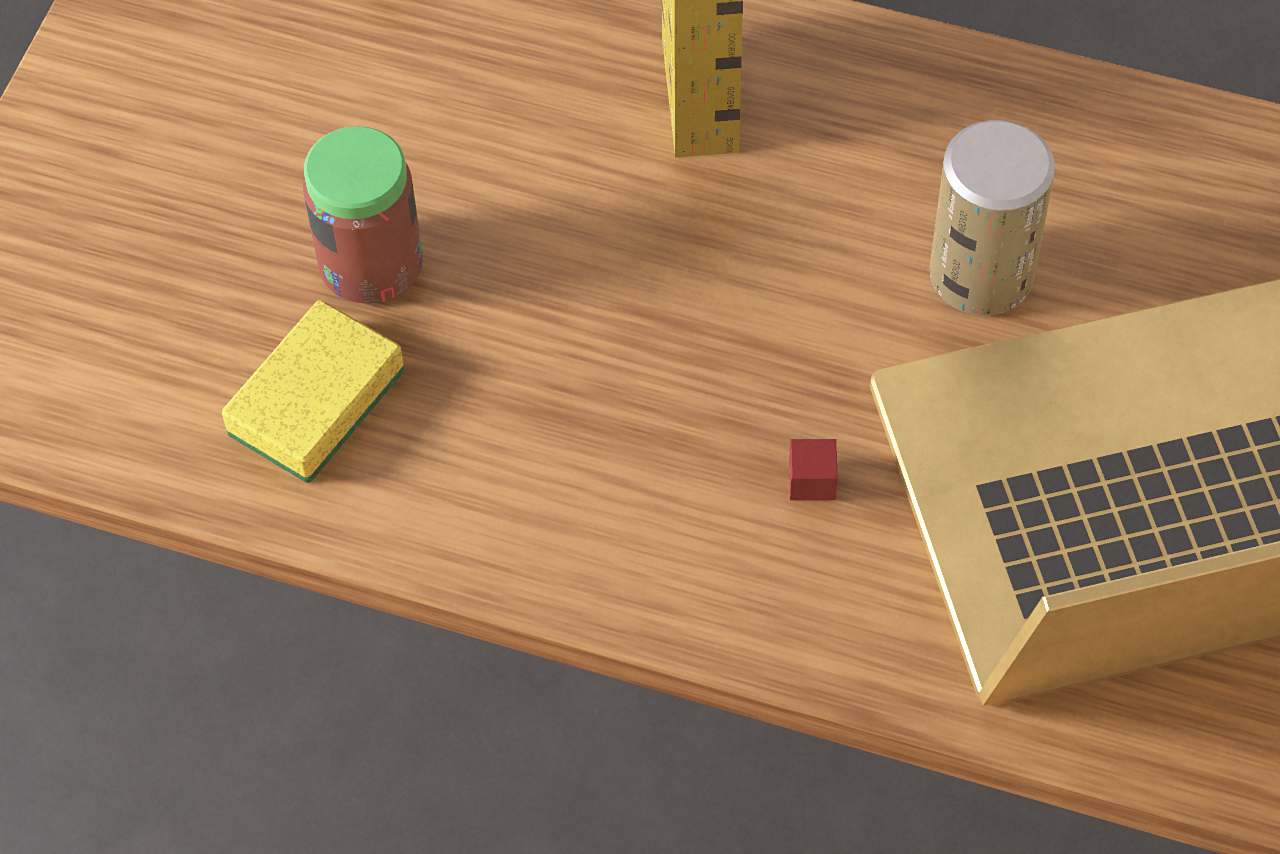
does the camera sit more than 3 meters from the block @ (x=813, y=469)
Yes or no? no
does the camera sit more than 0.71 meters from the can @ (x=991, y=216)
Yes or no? yes
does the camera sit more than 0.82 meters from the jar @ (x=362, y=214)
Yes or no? yes
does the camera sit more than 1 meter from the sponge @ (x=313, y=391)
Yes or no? yes
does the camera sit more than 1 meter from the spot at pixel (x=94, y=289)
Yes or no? yes
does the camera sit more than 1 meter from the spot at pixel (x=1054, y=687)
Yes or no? yes
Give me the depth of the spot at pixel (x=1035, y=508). around 1.68 meters
